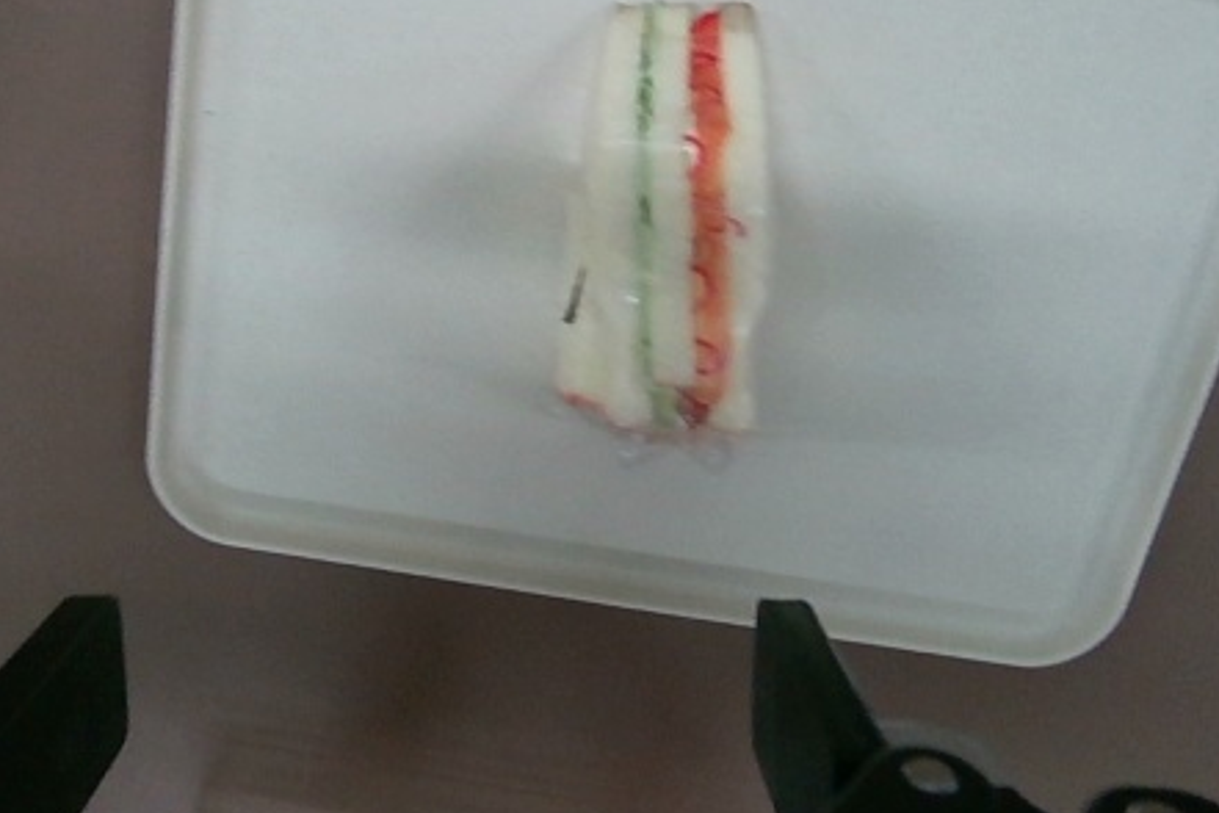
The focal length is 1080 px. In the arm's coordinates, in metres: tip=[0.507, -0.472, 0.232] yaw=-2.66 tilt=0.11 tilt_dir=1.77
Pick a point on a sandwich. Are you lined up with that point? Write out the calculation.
Sandwich: pixel (664, 222)
Going straight down, the gripper lands at: (508, 244)
Error right in the picture ≈ 0.052 m
Error up in the picture ≈ 0.017 m
Picture right, in the arm's axes = (cos(yaw), sin(yaw)) = (cos(-2.66), sin(-2.66)) = (-0.886, -0.463)
Picture up, in the arm's axes = (-sin(yaw), cos(yaw)) = (0.463, -0.886)
Move = error right · picture right + error up · picture up = 0.052 · (-0.886, -0.463) + 0.017 · (0.463, -0.886) = (-0.038, -0.039) m
New position = tip + move = (0.507, -0.472) + (-0.038, -0.039) = (0.469, -0.511) m
Length of the move = √((-0.038)² + (-0.039)²) = 0.054 m
Lined up (within 0.02 m)? 0.054 ≥ 0.02, so no
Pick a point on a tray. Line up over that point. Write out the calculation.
Tray: pixel (963, 145)
Going straight down, the gripper lands at: (508, 244)
Error right in the picture ≈ 0.159 m
Error up in the picture ≈ 0.036 m
Picture right, in the arm's axes = (cos(yaw), sin(yaw)) = (cos(-2.66), sin(-2.66)) = (-0.886, -0.463)
Picture up, in the arm's axes = (-sin(yaw), cos(yaw)) = (0.463, -0.886)
Move = error right · picture right + error up · picture up = 0.159 · (-0.886, -0.463) + 0.036 · (0.463, -0.886) = (-0.124, -0.106) m
New position = tip + move = (0.507, -0.472) + (-0.124, -0.106) = (0.383, -0.578) m
Length of the move = √((-0.124)² + (-0.106)²) = 0.163 m
Already lined up (within 0.02 m)? 0.163 ≥ 0.02, so no
